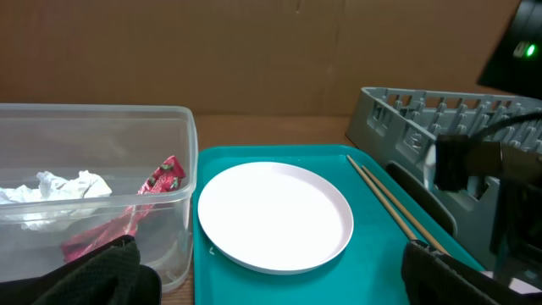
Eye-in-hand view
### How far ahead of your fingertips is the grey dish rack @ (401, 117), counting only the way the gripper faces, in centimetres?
34.9

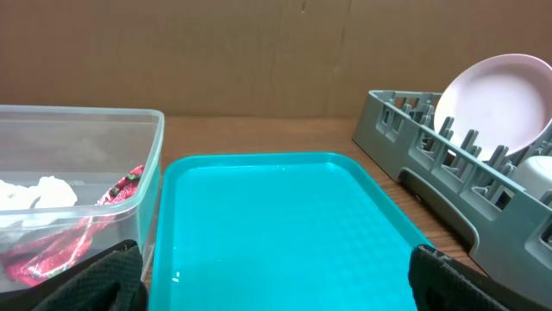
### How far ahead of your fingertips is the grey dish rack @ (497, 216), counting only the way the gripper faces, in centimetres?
17.7

